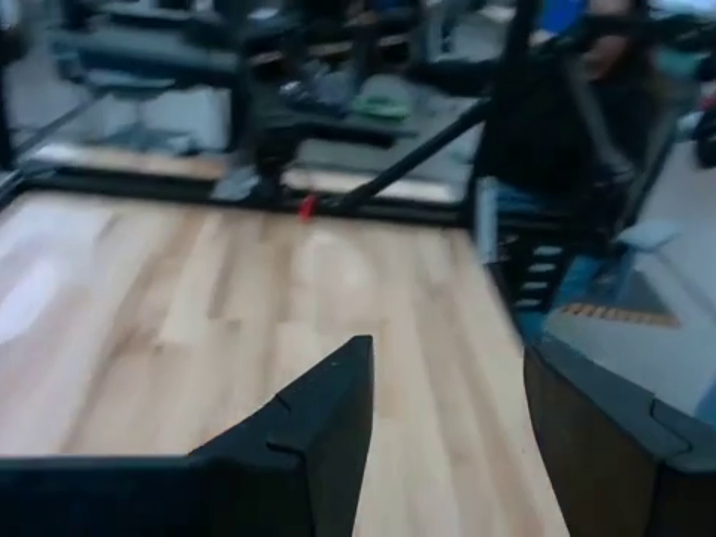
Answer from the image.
* **lens-to-pixel (176,358) distance:** 55.3 centimeters
* **pixel (73,29) camera range:** 107.1 centimeters
* **pixel (199,339) vs pixel (598,208) closest:** pixel (199,339)
* **depth at pixel (197,346):** 57.2 centimeters
* **pixel (84,194) depth from viewpoint:** 81.3 centimeters
* **pixel (305,175) depth estimate:** 96.8 centimeters
